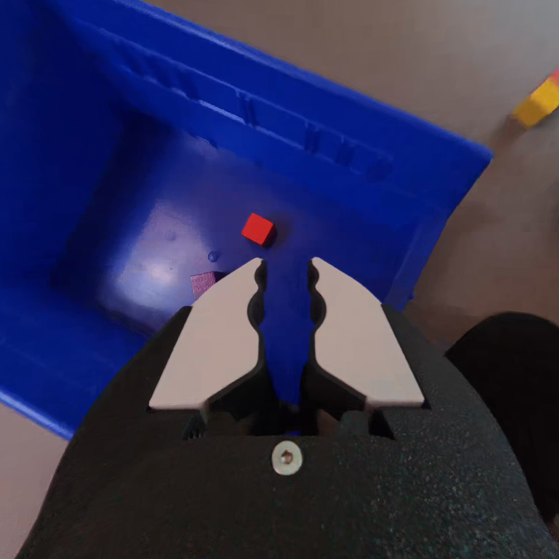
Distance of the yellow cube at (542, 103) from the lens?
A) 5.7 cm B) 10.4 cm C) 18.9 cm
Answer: C) 18.9 cm
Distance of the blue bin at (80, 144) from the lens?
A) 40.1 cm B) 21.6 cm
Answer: B) 21.6 cm
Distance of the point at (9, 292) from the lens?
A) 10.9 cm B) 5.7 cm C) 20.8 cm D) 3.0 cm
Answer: C) 20.8 cm
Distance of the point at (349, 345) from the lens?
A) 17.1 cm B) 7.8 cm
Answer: B) 7.8 cm
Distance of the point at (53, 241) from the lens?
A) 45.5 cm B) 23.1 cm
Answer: B) 23.1 cm
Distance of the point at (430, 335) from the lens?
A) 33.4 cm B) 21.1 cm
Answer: B) 21.1 cm
